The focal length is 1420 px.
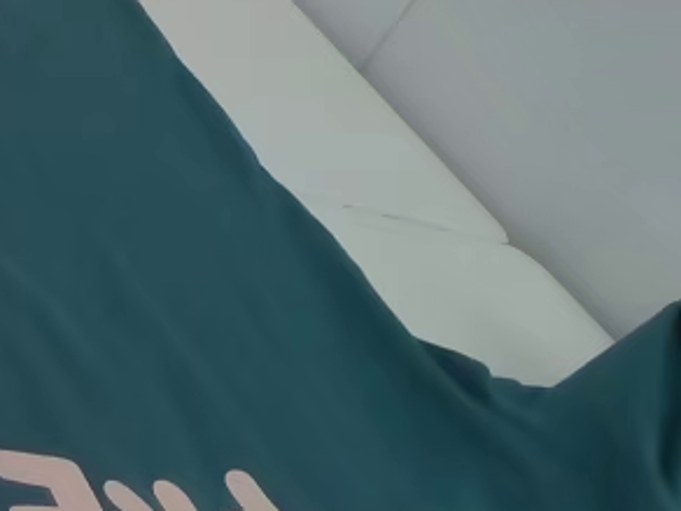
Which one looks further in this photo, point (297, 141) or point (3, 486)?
point (297, 141)

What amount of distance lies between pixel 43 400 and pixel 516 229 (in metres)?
0.58

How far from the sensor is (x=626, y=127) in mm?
919

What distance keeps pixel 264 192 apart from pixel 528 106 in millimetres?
337

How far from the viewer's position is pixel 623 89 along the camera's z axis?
92.0 centimetres

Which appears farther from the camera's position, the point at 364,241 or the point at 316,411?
the point at 364,241

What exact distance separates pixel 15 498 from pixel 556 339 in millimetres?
497

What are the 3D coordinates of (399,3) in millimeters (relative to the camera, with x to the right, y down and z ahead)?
(42, -180, 1014)

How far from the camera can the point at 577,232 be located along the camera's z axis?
0.94 meters

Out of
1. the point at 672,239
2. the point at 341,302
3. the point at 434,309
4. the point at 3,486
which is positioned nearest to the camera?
the point at 3,486

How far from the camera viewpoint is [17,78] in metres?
0.59

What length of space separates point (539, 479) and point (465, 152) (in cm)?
42.6

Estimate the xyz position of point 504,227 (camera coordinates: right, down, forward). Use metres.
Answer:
(0.112, -0.019, 0.962)

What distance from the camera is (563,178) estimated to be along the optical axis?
0.94 metres

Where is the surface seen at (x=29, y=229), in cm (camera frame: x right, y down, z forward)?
(-10.6, -0.9, 49.4)

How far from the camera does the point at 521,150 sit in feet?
3.15

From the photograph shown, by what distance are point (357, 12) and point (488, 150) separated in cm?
15.0

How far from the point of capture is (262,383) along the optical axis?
517mm

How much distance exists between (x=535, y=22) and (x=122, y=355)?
0.56 metres

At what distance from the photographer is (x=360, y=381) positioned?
576mm

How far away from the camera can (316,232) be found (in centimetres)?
66.3

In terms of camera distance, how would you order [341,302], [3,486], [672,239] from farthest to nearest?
[672,239]
[341,302]
[3,486]

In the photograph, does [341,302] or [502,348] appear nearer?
[341,302]
